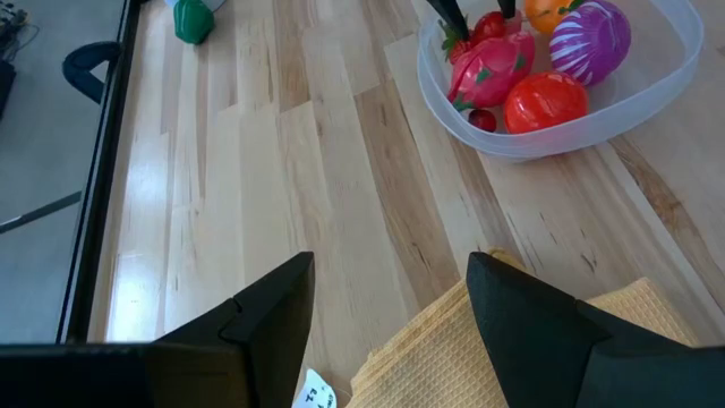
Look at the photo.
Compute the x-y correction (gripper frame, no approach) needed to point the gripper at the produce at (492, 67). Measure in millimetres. right: 85 millimetres / up: 61 millimetres
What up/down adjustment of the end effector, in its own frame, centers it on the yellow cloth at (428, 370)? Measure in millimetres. down: 107 millimetres
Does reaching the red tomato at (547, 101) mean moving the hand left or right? right
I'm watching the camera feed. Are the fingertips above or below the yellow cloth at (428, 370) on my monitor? above
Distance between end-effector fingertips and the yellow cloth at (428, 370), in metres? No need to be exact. ~0.13 metres
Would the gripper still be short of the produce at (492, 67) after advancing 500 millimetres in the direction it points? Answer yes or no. no
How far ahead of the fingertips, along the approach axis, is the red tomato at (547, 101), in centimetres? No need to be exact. ~17 centimetres
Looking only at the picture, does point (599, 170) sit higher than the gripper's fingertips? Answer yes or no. yes
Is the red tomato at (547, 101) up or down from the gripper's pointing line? up
